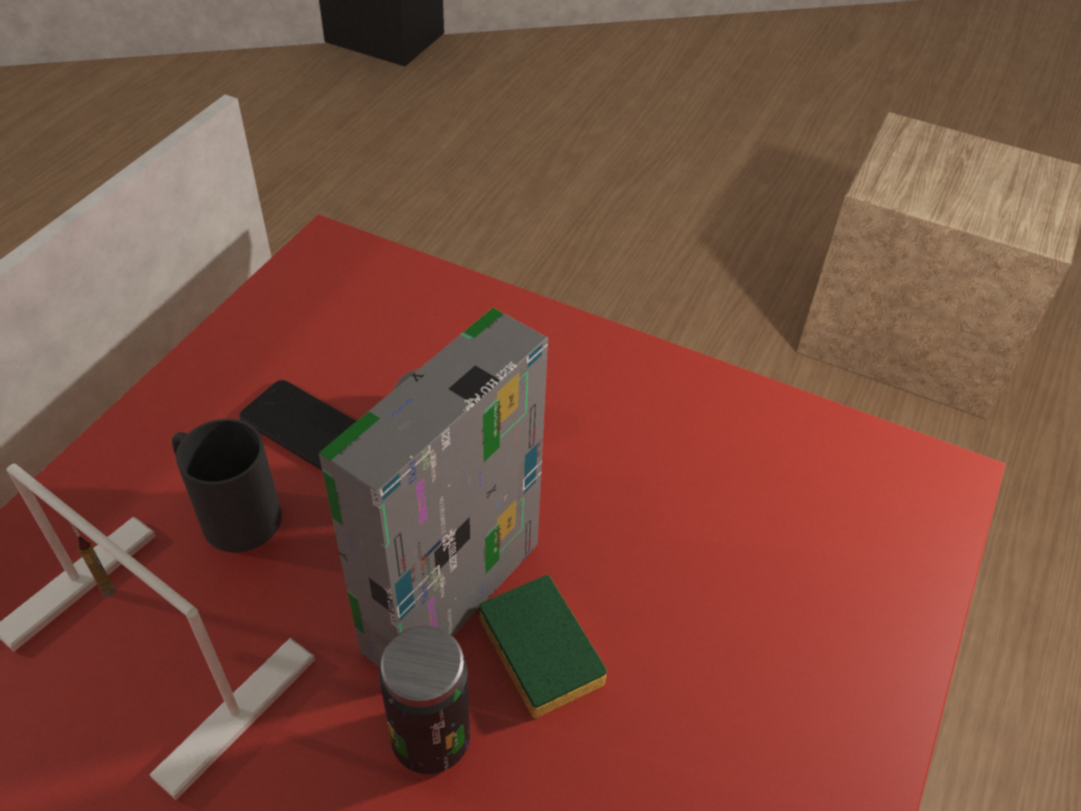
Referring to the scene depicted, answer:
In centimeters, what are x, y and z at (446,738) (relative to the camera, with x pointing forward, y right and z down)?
(81.3, -7.5, 26.7)

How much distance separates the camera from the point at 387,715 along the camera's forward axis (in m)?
0.81

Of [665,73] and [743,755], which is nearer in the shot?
[743,755]

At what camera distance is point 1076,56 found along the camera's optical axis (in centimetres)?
324.8

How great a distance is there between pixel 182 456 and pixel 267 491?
0.276ft

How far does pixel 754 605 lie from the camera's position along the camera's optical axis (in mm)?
980

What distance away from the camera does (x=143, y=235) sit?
1235mm

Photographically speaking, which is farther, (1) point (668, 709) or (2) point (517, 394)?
(1) point (668, 709)

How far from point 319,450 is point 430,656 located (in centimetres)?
36.6

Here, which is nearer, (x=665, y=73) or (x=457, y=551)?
(x=457, y=551)

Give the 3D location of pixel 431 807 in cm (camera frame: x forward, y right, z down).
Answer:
(84.2, -9.0, 33.4)

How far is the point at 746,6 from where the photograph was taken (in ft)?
11.01

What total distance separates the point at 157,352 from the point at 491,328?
0.71 meters

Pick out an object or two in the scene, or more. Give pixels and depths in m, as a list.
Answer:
- pen (95, 567): 0.866 m
- sponge (541, 645): 0.915 m

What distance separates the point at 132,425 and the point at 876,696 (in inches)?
31.81

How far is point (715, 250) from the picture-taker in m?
2.54

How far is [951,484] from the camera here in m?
1.09

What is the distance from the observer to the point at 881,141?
82.82 inches
